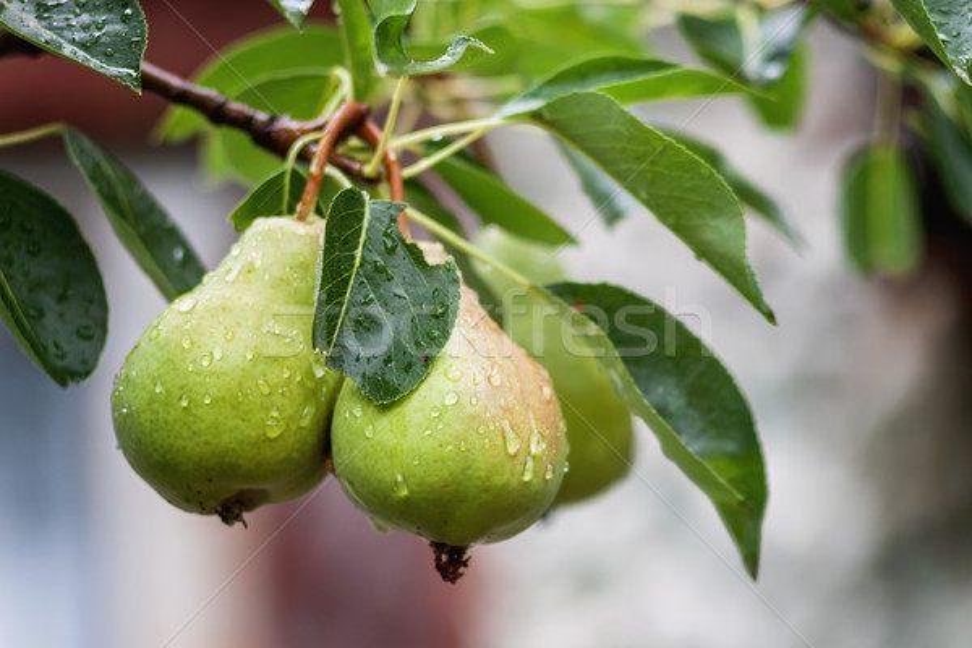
> Which one is less deep in the scene, the leaf stem at (447, 130) or the pear at (456, 443)?
[A] the leaf stem
[B] the pear
B
> Pick the nearer of the cluster of pear at (306, 422) and the green leaf at (676, 400).
[A] the green leaf
[B] the cluster of pear
B
> Checking: how far is the pear stem at (324, 151) from my camera right now?
[A] 74.8 centimetres
[B] 40.2 centimetres
B
